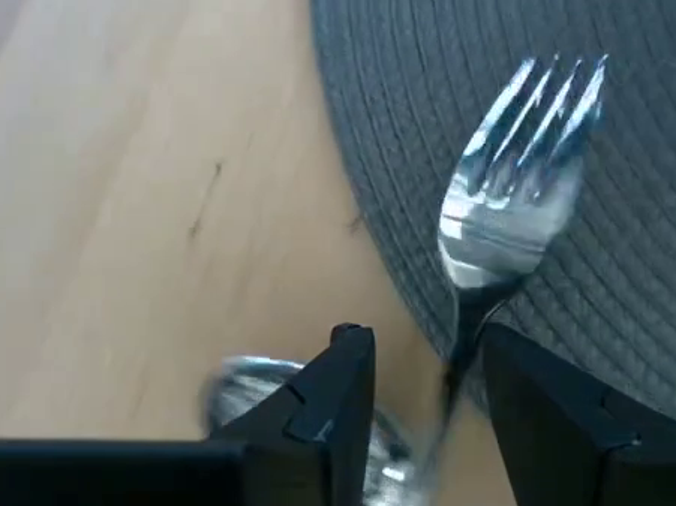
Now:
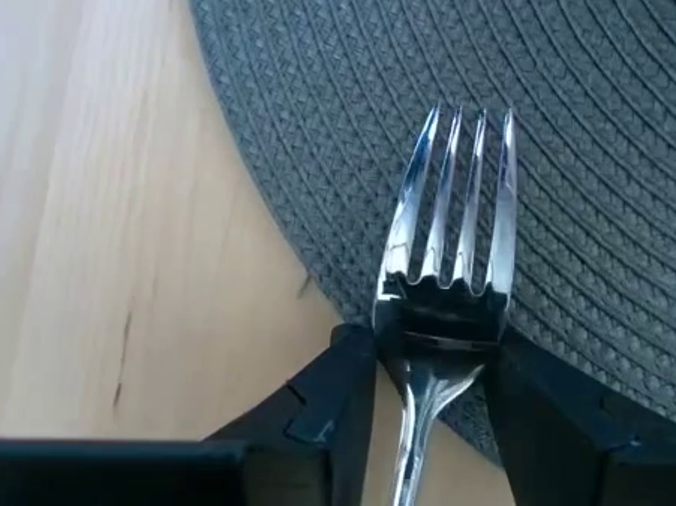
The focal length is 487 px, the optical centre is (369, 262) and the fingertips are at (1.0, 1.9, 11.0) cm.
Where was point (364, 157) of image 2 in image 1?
[433, 120]
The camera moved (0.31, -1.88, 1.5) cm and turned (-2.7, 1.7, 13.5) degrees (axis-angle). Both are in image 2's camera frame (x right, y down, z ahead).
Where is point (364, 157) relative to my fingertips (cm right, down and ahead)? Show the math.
Match in image 1: (433, 120)
Lens distortion: small
Corrected for the turn = (433, 120) rotated by (2.7, -1.7, -13.5) degrees = (381, 86)
Shift in y = 86 - 157 = -71 px
Pixels from centre = 86 - 262 = -176 px
Depth = (focal length * move down - pixels from centre * move ahead) / shift = (487 * (-1.88) - (-176) * 1.5) / (-71) = (-915.56 - (-264)) / (-71) = -651.56 / (-71) = 9.2 cm
Right of the camera = (x - centre x) * depth / focal length = (364 - 369) * 9.2 / 487 = -0.1 cm
Down from the camera = (y - centre y) * depth / focal length = (157 - 262) * 9.2 / 487 = -2.0 cm
From the fingertips = (right, down, depth) - fingertips = (-0.1, -2.0, 9.2) - (1.0, 1.9, 11.0) = (-1.1, -3.9, -1.8) cm
If I closed now, would that point be between the fingertips? no
